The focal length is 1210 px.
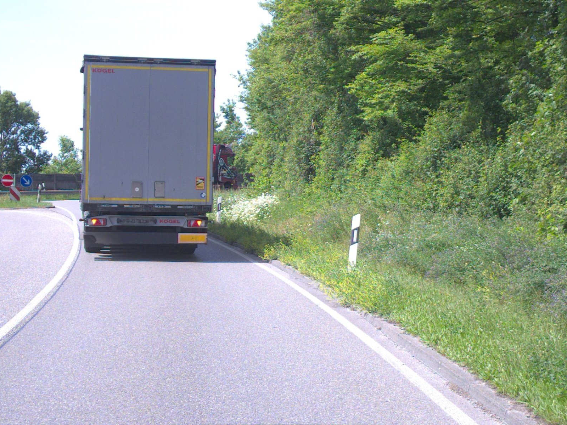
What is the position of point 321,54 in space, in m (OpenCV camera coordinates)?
(1.34, -5.50, 42.44)

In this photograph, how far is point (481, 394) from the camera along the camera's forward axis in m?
8.58

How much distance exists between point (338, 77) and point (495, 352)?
29.8m

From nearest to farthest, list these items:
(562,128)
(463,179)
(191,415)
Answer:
(191,415), (562,128), (463,179)

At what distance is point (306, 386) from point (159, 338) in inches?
123

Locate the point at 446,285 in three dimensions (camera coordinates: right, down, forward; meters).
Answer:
(2.43, 1.08, 18.09)

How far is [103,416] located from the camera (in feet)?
26.3

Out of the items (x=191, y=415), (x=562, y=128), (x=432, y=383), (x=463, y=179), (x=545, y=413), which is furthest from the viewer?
(x=463, y=179)

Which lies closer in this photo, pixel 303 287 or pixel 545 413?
pixel 545 413

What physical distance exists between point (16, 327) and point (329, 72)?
27888 mm

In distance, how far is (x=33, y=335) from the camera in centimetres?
1220

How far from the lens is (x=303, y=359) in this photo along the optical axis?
10.7m

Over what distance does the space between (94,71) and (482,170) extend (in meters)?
7.85

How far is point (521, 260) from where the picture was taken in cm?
1463

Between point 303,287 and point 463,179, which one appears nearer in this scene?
point 303,287

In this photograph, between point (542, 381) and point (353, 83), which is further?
point (353, 83)

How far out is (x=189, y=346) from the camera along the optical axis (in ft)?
38.0

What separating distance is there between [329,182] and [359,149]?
4.42 metres

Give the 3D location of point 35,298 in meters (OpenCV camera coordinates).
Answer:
(-3.31, 1.14, 16.15)

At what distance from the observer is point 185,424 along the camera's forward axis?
7.84 metres

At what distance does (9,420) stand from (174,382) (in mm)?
1683

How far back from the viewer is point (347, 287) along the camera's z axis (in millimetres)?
15813

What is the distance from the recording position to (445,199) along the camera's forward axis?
26080 mm
